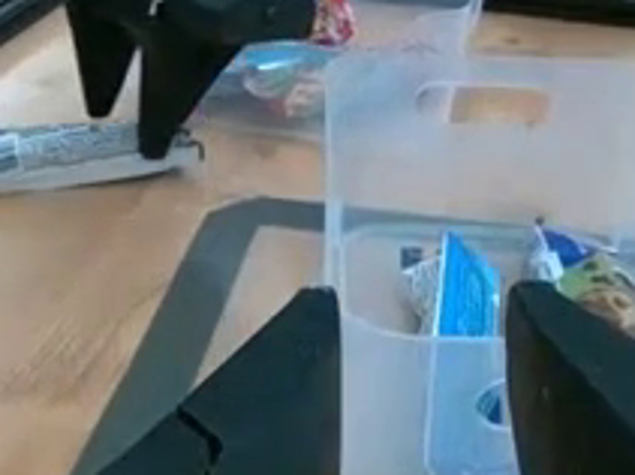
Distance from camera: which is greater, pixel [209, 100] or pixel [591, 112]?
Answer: pixel [209, 100]
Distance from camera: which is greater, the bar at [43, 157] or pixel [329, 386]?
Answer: the bar at [43, 157]
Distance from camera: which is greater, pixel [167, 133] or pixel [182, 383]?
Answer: pixel [167, 133]
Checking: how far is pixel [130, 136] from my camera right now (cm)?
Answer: 46.5 cm
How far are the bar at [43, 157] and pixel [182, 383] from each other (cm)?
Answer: 15.1 cm
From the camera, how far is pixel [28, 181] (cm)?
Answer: 45.5 cm
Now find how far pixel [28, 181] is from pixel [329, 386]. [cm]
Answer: 39.6 cm
